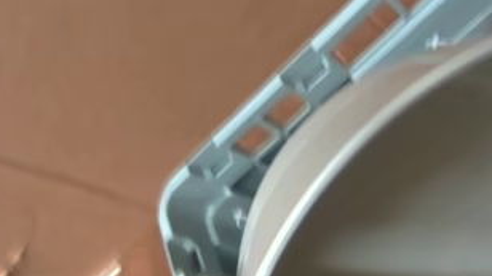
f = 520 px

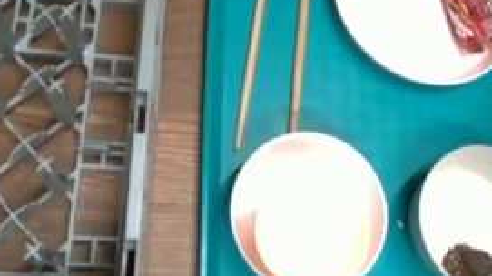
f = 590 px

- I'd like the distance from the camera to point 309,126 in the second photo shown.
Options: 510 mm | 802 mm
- 510 mm
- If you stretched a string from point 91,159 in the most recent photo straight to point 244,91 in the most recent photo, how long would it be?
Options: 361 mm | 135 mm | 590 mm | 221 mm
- 135 mm
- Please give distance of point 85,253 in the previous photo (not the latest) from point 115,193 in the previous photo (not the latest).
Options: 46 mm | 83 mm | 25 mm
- 83 mm
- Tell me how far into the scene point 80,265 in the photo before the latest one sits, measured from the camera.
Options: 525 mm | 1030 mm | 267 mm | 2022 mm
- 525 mm
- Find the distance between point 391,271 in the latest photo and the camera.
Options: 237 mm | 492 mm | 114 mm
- 492 mm
